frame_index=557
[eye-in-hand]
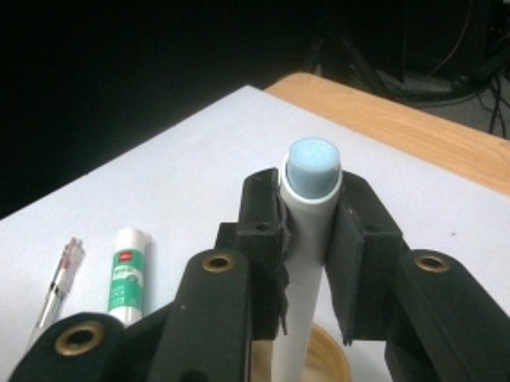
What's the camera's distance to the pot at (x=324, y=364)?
19.6 cm
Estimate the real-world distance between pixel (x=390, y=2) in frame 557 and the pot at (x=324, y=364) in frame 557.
130.3 cm
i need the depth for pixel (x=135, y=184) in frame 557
44.0 cm
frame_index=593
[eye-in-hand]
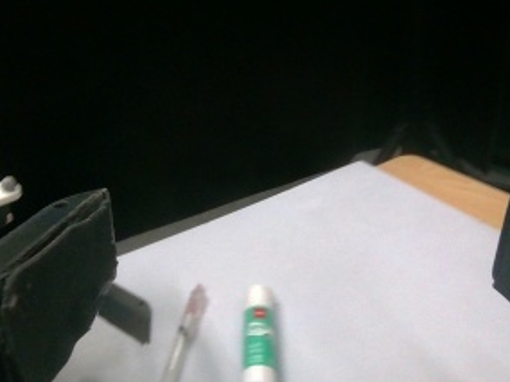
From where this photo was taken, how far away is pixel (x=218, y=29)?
104.2 cm
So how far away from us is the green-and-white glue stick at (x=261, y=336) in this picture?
30.9 cm
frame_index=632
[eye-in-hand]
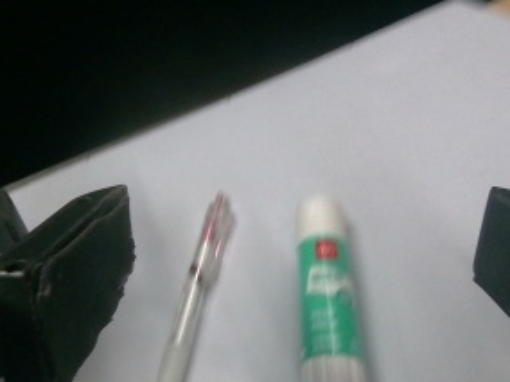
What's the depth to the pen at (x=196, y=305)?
20.2 cm
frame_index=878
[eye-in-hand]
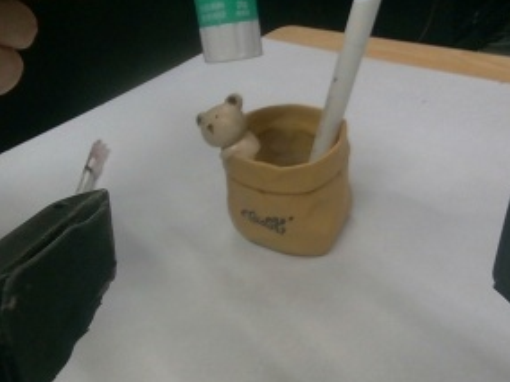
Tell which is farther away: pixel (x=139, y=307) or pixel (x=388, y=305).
pixel (x=139, y=307)
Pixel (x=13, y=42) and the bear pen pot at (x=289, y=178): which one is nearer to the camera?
pixel (x=13, y=42)
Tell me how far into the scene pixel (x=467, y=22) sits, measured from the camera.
155.5 cm
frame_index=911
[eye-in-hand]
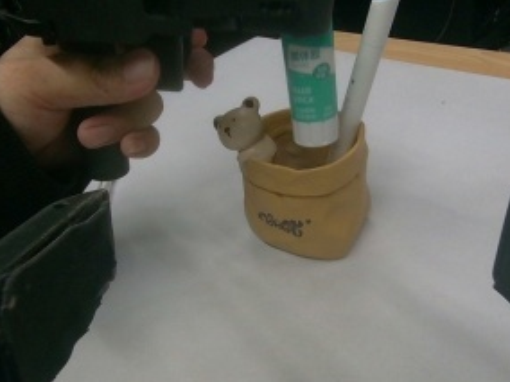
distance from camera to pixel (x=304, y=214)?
22.7 cm
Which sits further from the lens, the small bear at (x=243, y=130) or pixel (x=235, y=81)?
pixel (x=235, y=81)
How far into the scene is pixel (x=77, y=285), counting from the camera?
7.4 cm
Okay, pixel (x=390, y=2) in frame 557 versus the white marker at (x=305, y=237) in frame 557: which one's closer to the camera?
the white marker at (x=305, y=237) in frame 557
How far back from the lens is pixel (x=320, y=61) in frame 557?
149.2 cm
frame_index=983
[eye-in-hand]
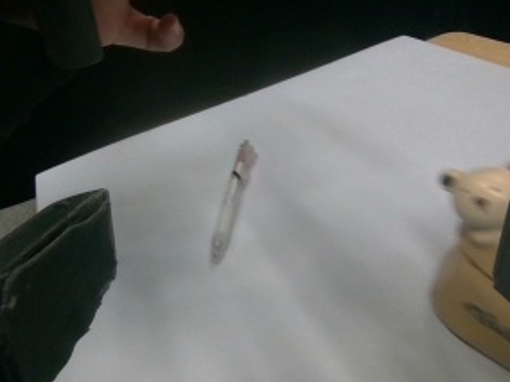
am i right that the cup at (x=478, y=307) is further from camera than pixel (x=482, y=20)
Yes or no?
no
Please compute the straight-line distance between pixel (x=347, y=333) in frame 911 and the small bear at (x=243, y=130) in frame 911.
12.5 cm
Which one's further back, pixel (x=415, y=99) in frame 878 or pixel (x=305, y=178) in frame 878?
pixel (x=415, y=99) in frame 878
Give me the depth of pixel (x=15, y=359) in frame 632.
6.1 cm
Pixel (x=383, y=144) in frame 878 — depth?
32.9 cm
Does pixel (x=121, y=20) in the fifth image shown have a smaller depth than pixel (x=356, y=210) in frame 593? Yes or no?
yes
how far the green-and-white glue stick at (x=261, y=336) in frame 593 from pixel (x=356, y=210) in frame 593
22.1 cm
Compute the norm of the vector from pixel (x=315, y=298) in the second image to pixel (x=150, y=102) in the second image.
82.0 cm
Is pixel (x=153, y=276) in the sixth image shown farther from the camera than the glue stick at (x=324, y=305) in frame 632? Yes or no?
yes
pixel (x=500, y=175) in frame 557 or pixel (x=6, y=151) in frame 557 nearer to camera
pixel (x=500, y=175) in frame 557
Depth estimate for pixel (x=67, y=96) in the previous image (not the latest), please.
17.2 cm
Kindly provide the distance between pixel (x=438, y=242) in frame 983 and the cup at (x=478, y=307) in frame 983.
8.3 cm
